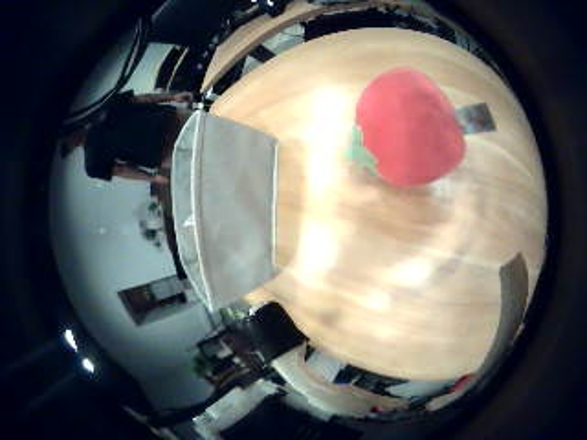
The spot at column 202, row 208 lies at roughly 16.3 cm from the camera.
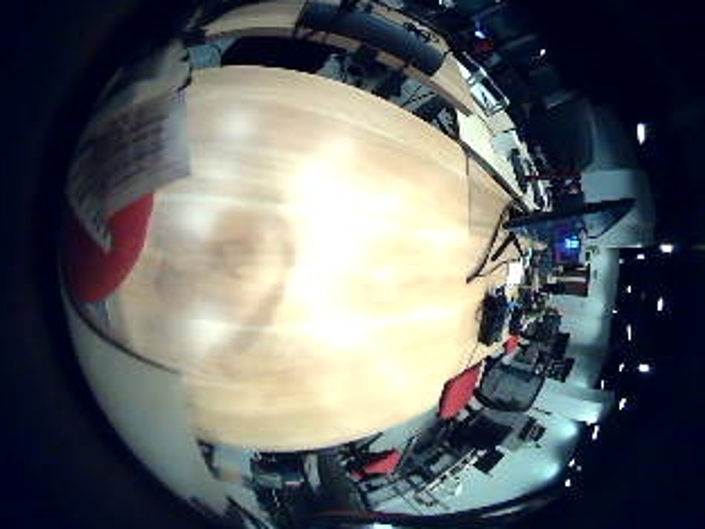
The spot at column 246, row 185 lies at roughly 18.4 cm from the camera.
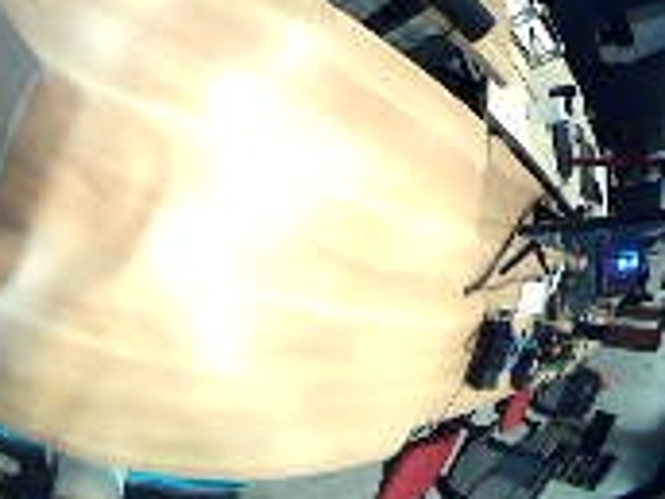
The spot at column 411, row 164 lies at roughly 46.4 cm from the camera.
